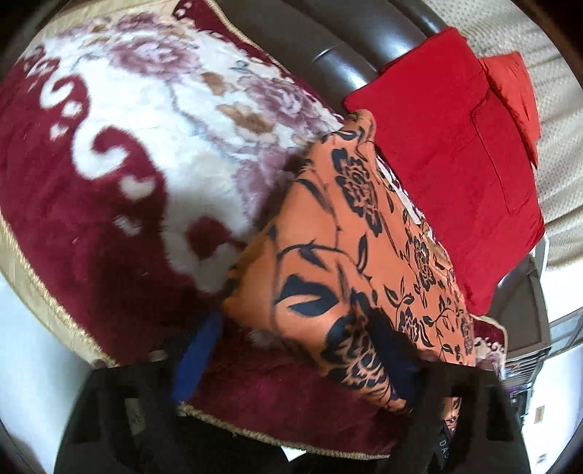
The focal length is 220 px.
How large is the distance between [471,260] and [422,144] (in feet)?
1.308

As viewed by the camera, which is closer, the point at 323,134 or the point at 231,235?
the point at 231,235

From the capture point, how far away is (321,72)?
0.344 metres

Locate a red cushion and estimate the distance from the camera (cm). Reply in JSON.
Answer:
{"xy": [456, 164], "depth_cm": 43.8}

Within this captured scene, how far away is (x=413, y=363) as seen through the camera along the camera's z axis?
6.6 centimetres

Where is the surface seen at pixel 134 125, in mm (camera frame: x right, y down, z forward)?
(-105, -84, 105)

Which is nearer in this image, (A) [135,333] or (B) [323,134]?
(A) [135,333]

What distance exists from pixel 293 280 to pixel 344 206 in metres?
0.073

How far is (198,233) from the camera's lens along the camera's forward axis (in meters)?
0.116

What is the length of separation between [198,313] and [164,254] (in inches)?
1.35

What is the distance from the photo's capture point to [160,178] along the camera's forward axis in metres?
0.110

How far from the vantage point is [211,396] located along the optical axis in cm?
9.2

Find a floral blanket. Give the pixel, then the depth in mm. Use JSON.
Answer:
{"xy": [120, 153], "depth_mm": 96}

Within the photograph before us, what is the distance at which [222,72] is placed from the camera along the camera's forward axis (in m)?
0.195

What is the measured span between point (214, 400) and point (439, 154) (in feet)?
2.017

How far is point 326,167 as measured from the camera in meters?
0.142

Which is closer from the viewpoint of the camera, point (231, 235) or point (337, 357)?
point (337, 357)

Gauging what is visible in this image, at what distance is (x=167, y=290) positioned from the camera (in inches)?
3.82

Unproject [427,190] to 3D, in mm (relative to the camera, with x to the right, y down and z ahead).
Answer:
(339, -149, 464)
